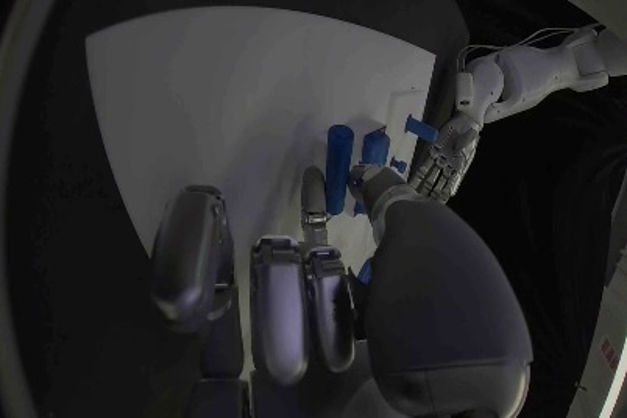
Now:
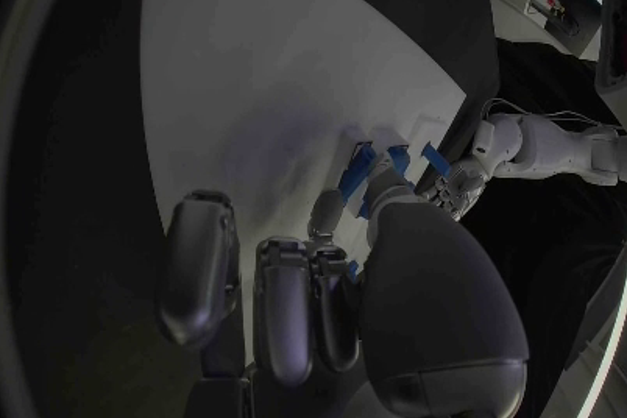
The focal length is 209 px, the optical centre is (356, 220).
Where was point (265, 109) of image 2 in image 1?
[236, 150]
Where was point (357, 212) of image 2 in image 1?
[353, 211]
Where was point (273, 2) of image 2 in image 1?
[213, 54]
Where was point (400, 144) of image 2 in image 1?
[376, 128]
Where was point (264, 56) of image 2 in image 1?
[220, 104]
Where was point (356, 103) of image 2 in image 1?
[322, 108]
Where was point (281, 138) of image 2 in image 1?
[258, 169]
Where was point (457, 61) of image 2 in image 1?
[415, 27]
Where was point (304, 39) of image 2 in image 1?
[252, 73]
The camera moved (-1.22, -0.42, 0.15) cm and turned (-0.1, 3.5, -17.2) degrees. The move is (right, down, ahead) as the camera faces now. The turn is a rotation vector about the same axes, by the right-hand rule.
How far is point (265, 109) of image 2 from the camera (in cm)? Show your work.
Same point in image 1: (236, 150)
Lens distortion: too large to triangulate
Depth by eye ≈ 8.6 cm
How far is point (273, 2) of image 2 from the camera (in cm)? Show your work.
Same point in image 1: (213, 54)
Lens distortion: too large to triangulate
Depth by eye ≈ 5.9 cm
